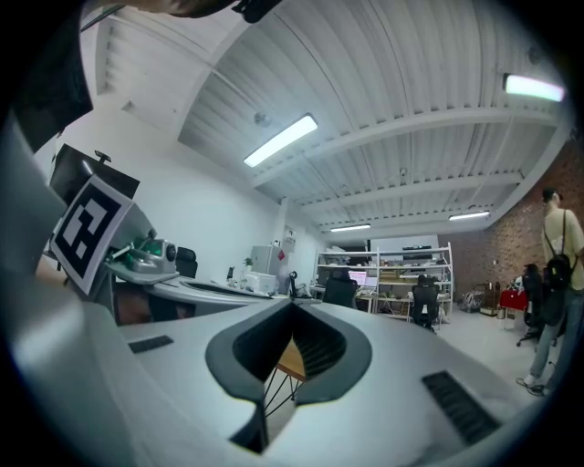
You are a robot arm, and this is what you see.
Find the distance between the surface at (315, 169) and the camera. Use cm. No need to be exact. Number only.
241
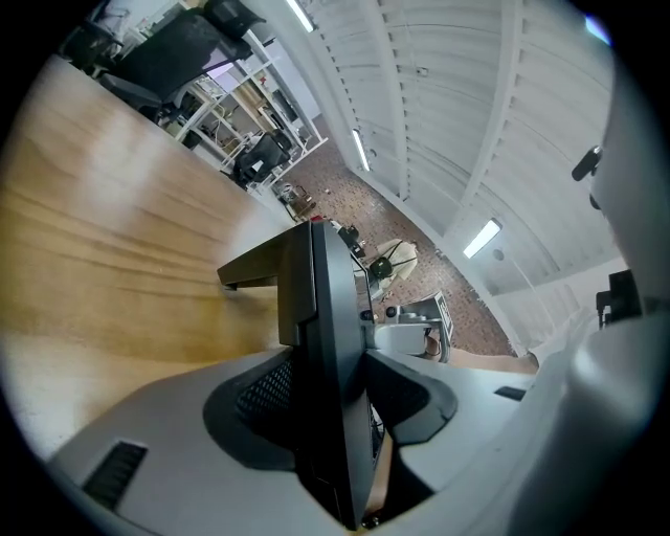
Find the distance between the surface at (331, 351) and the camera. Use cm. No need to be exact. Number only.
7
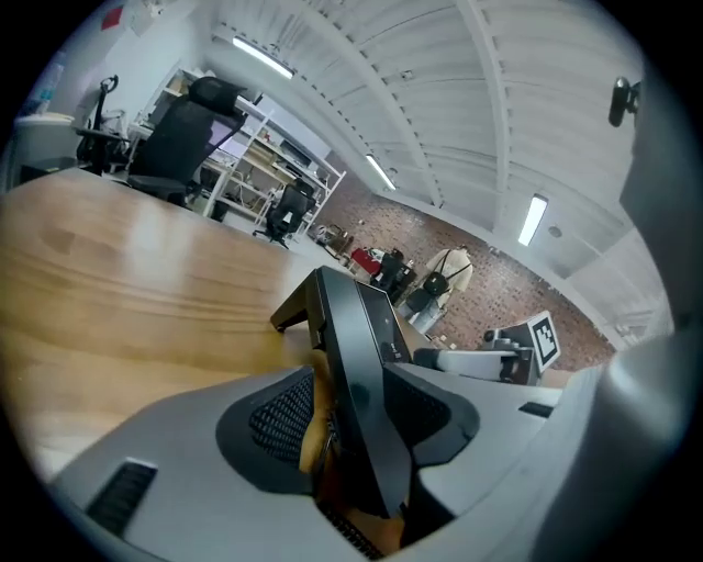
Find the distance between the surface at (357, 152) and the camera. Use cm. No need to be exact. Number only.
362
